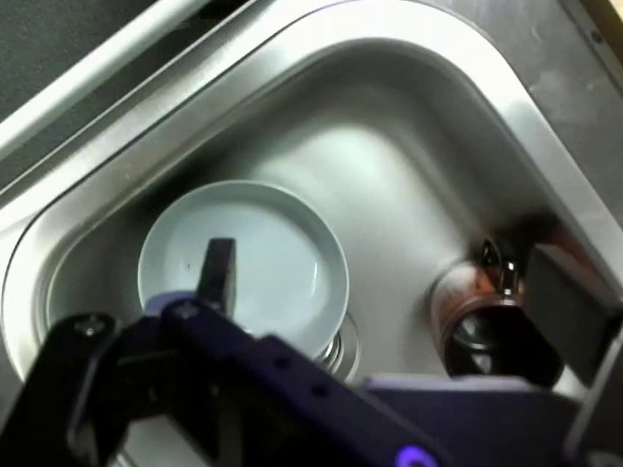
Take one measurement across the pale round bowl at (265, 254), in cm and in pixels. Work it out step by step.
Actual size ≈ 17.3 cm
Edges: (150, 229), (348, 288)
Size in the image = √((348 - 150)² + (288 - 229)²) = 207 px
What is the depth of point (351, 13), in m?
0.339
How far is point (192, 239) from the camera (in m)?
0.504
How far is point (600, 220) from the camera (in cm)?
35.1
